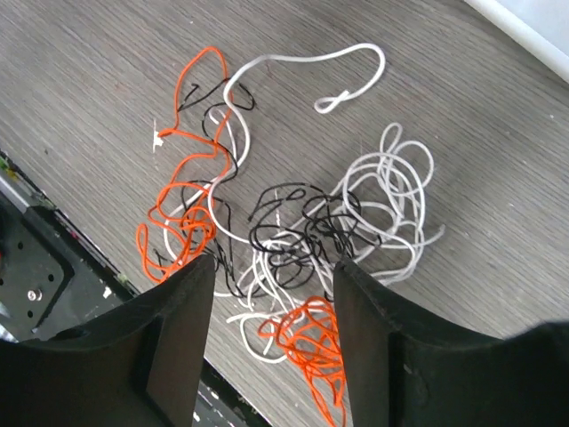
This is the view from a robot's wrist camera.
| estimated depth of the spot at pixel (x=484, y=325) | 21.5 cm |
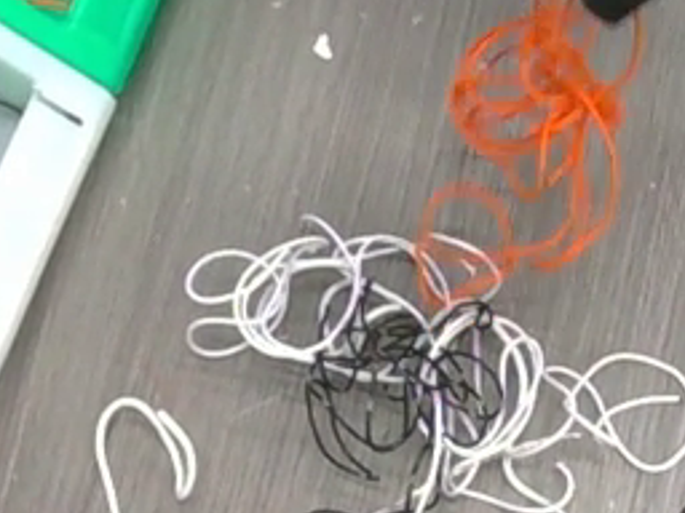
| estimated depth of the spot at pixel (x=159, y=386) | 42.5 cm |
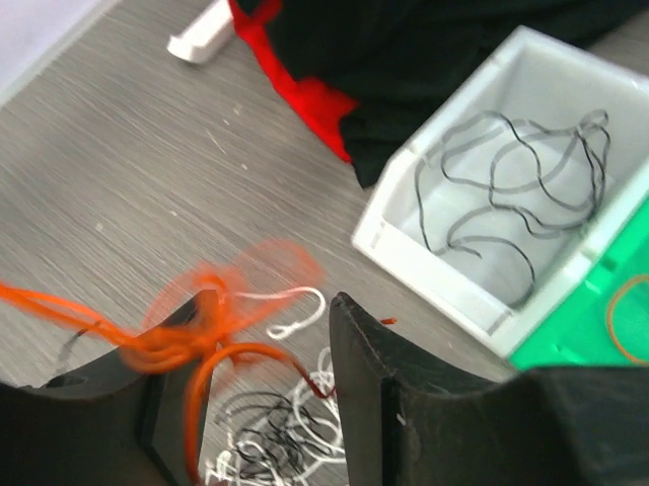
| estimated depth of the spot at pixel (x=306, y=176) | 37.0 cm |
